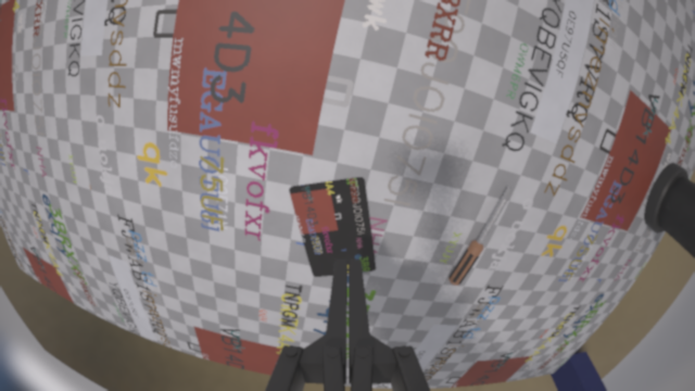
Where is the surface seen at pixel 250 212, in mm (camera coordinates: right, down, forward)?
(-74, 13, 210)

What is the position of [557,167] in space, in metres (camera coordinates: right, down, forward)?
(0.172, -0.023, 0.191)

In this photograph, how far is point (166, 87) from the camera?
16.5 cm

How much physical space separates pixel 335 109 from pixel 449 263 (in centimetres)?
15.9

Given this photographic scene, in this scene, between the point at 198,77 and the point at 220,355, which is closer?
the point at 198,77

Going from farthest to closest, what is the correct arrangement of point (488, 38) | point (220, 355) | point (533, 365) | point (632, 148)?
point (533, 365) > point (220, 355) > point (632, 148) > point (488, 38)

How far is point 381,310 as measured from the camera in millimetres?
259

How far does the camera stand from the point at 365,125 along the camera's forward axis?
18.0 centimetres

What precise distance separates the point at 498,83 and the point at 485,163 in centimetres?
5.9

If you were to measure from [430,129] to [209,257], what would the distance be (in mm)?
210

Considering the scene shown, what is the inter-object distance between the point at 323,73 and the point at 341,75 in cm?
1.1

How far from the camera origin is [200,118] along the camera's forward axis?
0.579 feet

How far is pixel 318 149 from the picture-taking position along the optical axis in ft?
0.62

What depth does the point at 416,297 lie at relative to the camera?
251 millimetres

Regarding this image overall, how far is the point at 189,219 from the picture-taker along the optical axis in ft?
0.70

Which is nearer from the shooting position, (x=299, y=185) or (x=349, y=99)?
(x=349, y=99)

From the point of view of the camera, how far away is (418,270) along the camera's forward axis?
23.6 centimetres
